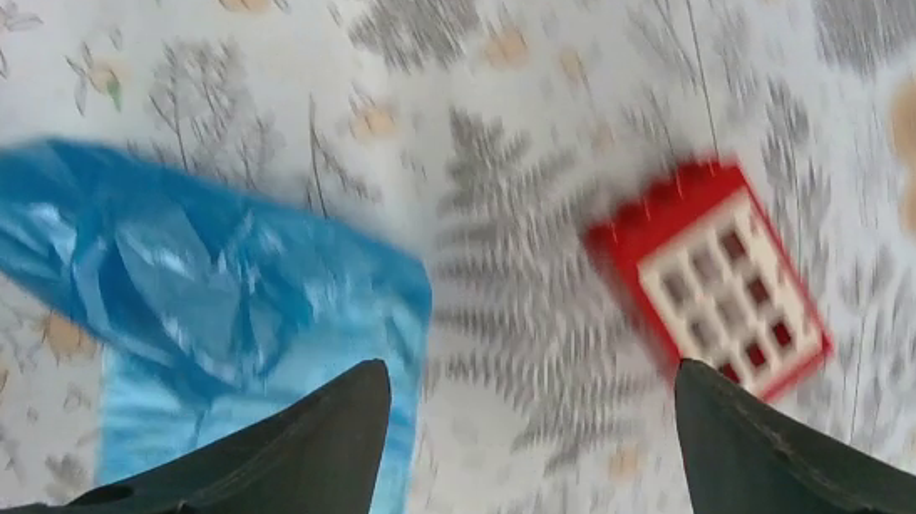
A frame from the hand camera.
How wide should I open the fingers to get around the red toy block? Answer: 2.5 inches
How long is the red toy block? Answer: 3.9 inches
What depth does the camera see the red toy block at? Answer: 10.0 inches
